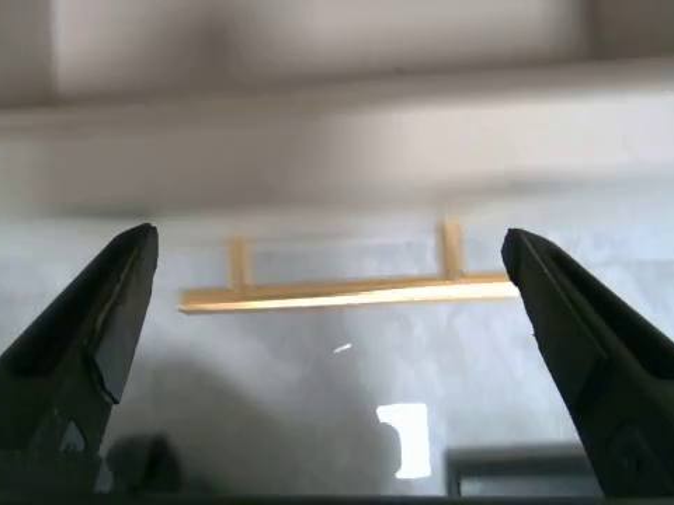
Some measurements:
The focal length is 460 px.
Input: Looking at this photo, what's the depth of pixel x=400, y=460? No need to be exact.
Output: In camera coordinates, pixel x=400, y=460 has a depth of 270mm.
Input: How far back from the lens is pixel x=450, y=358? No need to be exact.
Output: Pixel x=450, y=358 has a depth from the camera of 271mm.
Input: What depth would a depth sensor at the camera report for pixel x=277, y=476? No need to be exact.
Output: The depth of pixel x=277, y=476 is 268mm.
Input: Let me know the depth of pixel x=312, y=446. No need to be exact.
Output: As far as I can tell, pixel x=312, y=446 is 269mm from the camera.
